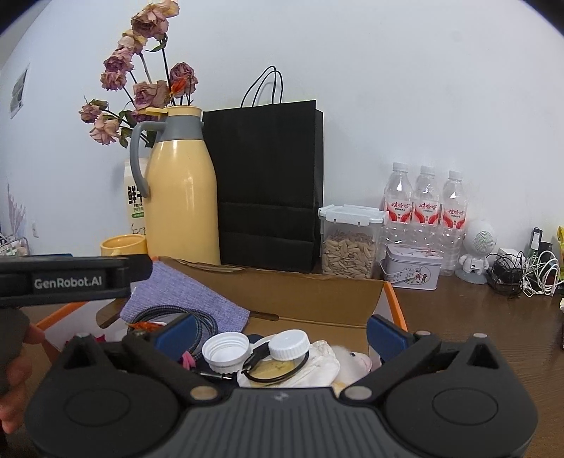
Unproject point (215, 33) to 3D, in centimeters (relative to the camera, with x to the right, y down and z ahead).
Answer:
(-18.1, -59.3, 50.1)

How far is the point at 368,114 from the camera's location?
0.491 metres

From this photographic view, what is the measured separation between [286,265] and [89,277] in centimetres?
43.4

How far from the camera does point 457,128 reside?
43.7cm

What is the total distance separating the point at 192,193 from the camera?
1.335 feet

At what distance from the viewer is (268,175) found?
48.6cm

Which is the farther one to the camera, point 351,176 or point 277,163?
point 351,176

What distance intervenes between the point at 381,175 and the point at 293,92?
275mm

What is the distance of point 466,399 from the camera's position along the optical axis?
44 millimetres

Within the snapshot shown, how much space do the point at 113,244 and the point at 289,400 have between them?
1.716 feet

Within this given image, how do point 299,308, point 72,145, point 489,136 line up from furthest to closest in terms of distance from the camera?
1. point 72,145
2. point 489,136
3. point 299,308

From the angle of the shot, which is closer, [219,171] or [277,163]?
[277,163]

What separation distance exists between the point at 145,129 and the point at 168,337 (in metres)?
0.379

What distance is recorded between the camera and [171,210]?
0.400 meters

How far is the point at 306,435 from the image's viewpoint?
4.2 cm

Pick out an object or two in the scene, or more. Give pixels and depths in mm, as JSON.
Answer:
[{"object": "cardboard box", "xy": [317, 296], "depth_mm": 327}, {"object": "counter", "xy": [476, 317], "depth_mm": 332}]

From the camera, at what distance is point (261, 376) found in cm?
16.6

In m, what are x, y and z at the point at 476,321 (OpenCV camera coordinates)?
(0.309, 0.107, 0.323)
